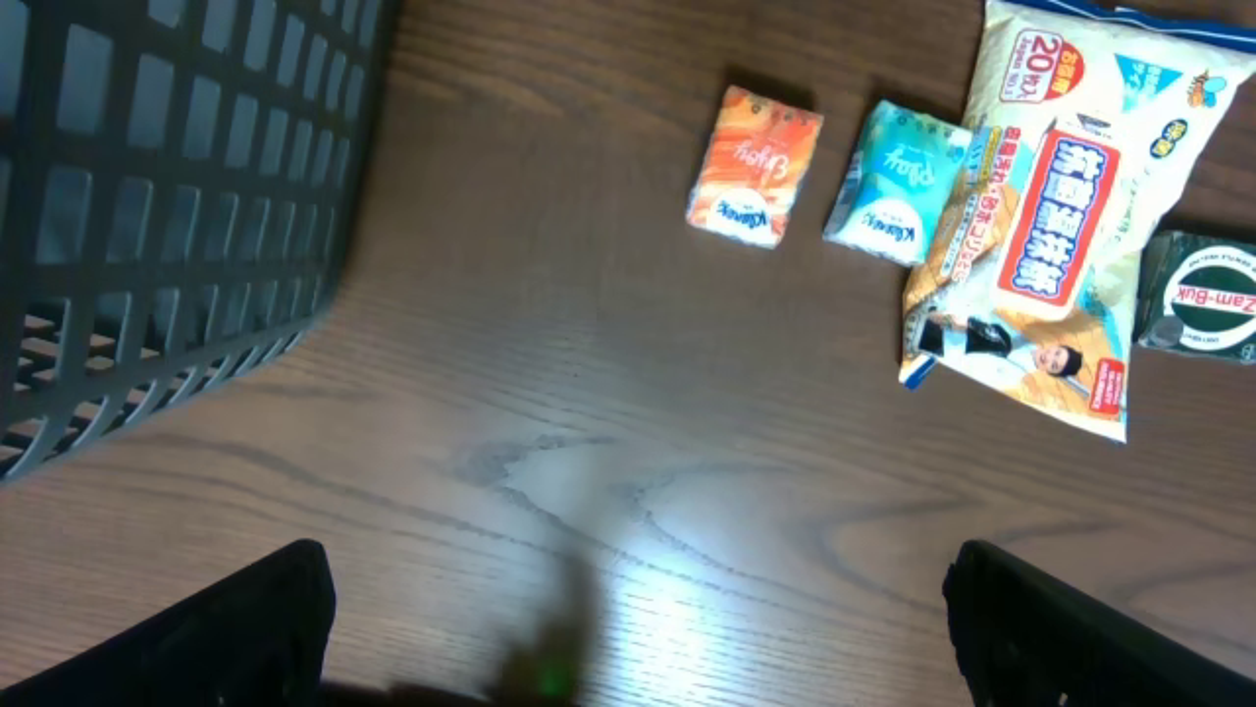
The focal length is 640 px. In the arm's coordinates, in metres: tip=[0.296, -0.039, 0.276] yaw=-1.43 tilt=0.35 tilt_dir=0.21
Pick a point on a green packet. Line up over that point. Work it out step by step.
Green packet: pixel (1198, 311)
Spot straight below the gripper: (644, 361)
Gap right in the picture ≈ 0.297 m
Gap up in the picture ≈ 0.035 m
Picture right, in the arm's axes = (cos(yaw), sin(yaw)) = (cos(-1.43), sin(-1.43)) = (0.140, -0.990)
Picture up, in the arm's axes = (-sin(yaw), cos(yaw)) = (0.990, 0.140)
Move = gap right × picture right + gap up × picture up = 0.297 × (0.140, -0.990) + 0.035 × (0.990, 0.140) = (0.076, -0.289) m
New position = tip + move = (0.296, -0.039) + (0.076, -0.289) = (0.372, -0.328) m
Distance to move = √(0.076² + (-0.289)²) = 0.299 m
Lined up before moving (within 0.02 m)? 0.299 ≥ 0.02, so no
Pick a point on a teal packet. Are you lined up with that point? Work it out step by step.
Teal packet: pixel (913, 148)
Spot straight below the gripper: (644, 361)
Gap right in the picture ≈ 0.137 m
Gap up in the picture ≈ 0.117 m
Picture right, in the arm's axes = (cos(yaw), sin(yaw)) = (cos(-1.43), sin(-1.43)) = (0.140, -0.990)
Picture up, in the arm's axes = (-sin(yaw), cos(yaw)) = (0.990, 0.140)
Move = gap right × picture right + gap up × picture up = 0.137 × (0.140, -0.990) + 0.117 × (0.990, 0.140) = (0.135, -0.119) m
New position = tip + move = (0.296, -0.039) + (0.135, -0.119) = (0.431, -0.158) m
Distance to move = √(0.135² + (-0.119)²) = 0.180 m
Lined up (within 0.02 m)? 0.180 ≥ 0.02, so no
